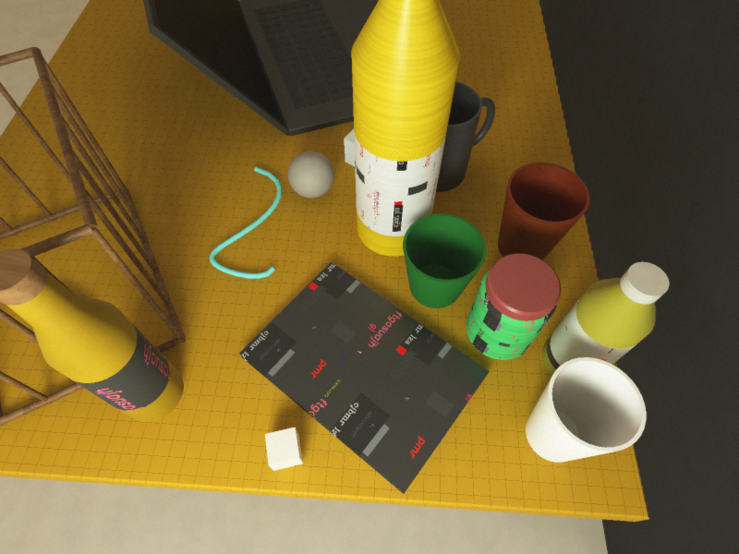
For this image, determine the depth of the laptop located at (271, 53). I need it in mm. Answer in JSON. -> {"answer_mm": 749}
For this image, determine the depth of the book located at (366, 372). I need it in mm. Answer in JSON. -> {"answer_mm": 483}
For this image, determine the depth of the point at (445, 460). I need it in mm. Answer in JSON. -> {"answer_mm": 449}
For this image, determine the depth of the cube located at (284, 449). I need it in mm. Answer in JSON. -> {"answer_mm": 428}
For this image, determine the depth of the point at (499, 308). I need it in mm. Answer in JSON. -> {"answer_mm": 425}
